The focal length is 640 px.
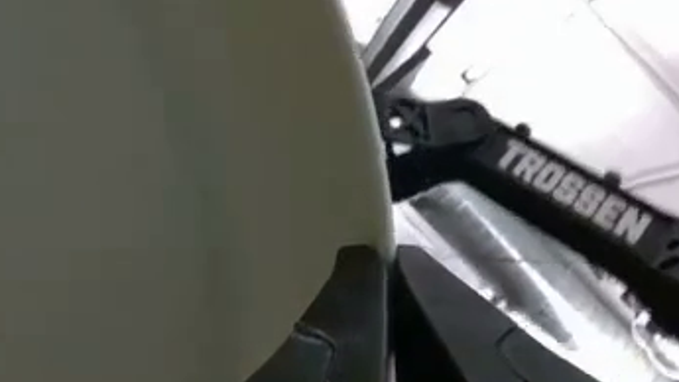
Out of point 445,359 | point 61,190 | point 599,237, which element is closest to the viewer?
point 445,359

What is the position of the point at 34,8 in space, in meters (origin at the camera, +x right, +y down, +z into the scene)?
(-0.060, -0.036, 0.123)

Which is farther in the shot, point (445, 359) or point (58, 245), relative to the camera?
point (58, 245)

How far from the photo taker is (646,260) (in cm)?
34.1

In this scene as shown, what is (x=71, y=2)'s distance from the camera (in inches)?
4.84

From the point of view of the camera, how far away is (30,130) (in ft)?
0.428

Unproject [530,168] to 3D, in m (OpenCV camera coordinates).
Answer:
(0.114, -0.014, 0.384)

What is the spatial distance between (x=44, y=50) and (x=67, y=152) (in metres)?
0.021

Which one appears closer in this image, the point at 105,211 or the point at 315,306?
the point at 315,306

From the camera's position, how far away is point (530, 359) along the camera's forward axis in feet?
0.223

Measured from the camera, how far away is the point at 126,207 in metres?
0.134

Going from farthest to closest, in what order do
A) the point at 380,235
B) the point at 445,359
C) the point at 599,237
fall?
the point at 599,237 > the point at 380,235 > the point at 445,359

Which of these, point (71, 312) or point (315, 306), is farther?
point (71, 312)

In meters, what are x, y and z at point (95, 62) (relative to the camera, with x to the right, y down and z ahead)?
(-0.049, -0.026, 0.127)

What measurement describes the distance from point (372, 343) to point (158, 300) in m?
0.077

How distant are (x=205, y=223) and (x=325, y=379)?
0.076 m

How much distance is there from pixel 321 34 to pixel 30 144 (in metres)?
0.067

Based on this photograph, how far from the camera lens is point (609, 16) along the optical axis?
261.1cm

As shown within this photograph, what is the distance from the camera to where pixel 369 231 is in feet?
0.375

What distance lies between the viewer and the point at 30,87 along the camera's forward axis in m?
0.128

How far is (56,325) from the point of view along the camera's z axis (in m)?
0.136

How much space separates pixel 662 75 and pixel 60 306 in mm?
3082
